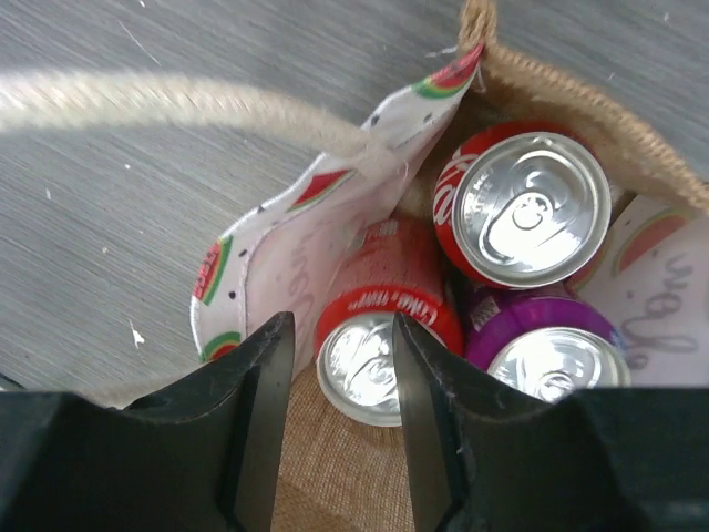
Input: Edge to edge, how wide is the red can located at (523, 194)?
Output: About 0.060 m.
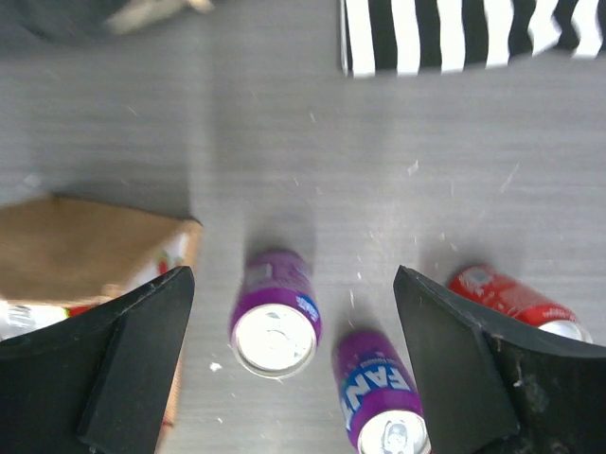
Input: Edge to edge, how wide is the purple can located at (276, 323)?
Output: About 0.059 m.
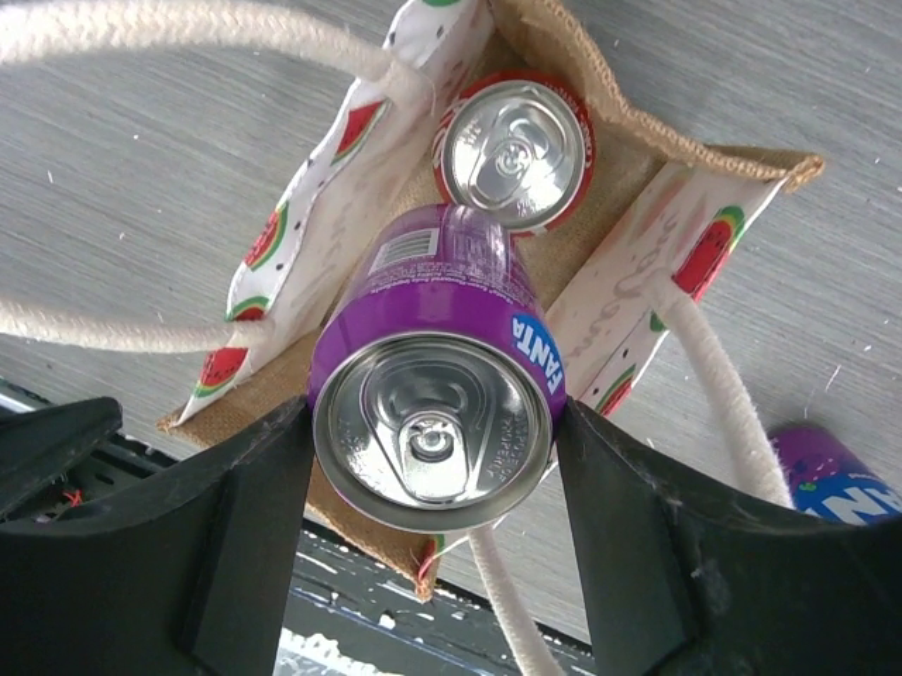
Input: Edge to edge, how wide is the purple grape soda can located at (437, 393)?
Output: About 0.058 m.
